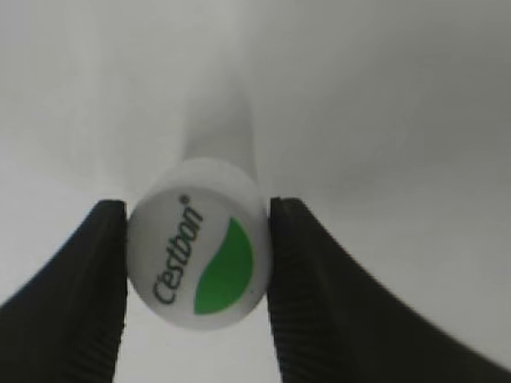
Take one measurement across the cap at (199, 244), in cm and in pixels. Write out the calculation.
Real span: about 3.5 cm
Opposite edges: (199, 158), (199, 329)
Span in pixels = 329 - 158 = 171 px
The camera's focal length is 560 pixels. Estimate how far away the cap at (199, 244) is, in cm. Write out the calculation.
Distance from the camera = focal length * real span / span in pixels = 560 * 3.5 / 171 = 11.5 cm
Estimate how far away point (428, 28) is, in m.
0.122
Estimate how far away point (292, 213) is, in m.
0.108
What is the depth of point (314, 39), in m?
0.125
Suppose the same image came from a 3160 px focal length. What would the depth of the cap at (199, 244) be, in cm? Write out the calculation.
Distance from the camera = focal length * real span / span in pixels = 3160 * 3.5 / 171 = 64.7 cm
